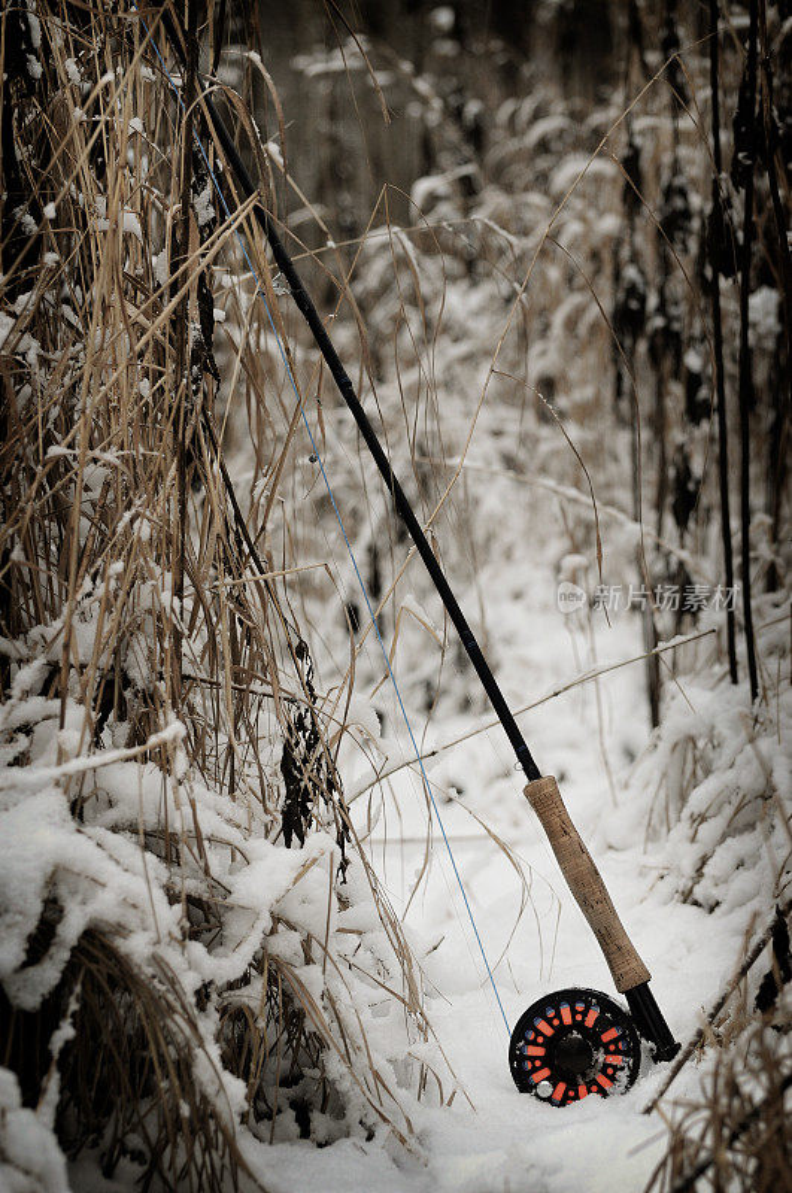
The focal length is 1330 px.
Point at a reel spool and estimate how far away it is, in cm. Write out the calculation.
Pixel: (574, 1047)
Endpoints: (509, 1056), (639, 1040)
Span in pixels = √((639 − 509)² + (1056 − 1040)²) = 131 px
True span ≈ 10.1 cm
Depth = focal length × true span ÷ span in pixels = 1330 × 10.1 ÷ 131 = 102.5 cm
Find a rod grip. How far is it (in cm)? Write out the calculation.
Pixel: (586, 885)
Endpoints: (536, 779), (634, 984)
Span in pixels = √((634 − 536)² + (984 − 779)²) = 227 px
True span ≈ 17.8 cm
Depth = focal length × true span ÷ span in pixels = 1330 × 17.8 ÷ 227 = 104.3 cm
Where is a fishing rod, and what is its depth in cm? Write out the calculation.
Pixel: (555, 1022)
Endpoints: (167, 15), (622, 1089)
Span in pixels = √((622 − 167)² + (1089 − 15)²) = 1166 px
True span ≈ 89.8 cm
Depth = focal length × true span ÷ span in pixels = 1330 × 89.8 ÷ 1166 = 102.4 cm
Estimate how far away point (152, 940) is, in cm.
85.9
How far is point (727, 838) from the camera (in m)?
1.266
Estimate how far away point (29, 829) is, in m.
0.848
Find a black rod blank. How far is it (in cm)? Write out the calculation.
Pixel: (366, 427)
Endpoints: (163, 15), (533, 779)
Span in pixels = √((533 − 163)² + (779 − 15)²) = 849 px
True span ≈ 63.3 cm
Depth = focal length × true span ÷ span in pixels = 1330 × 63.3 ÷ 849 = 99.2 cm
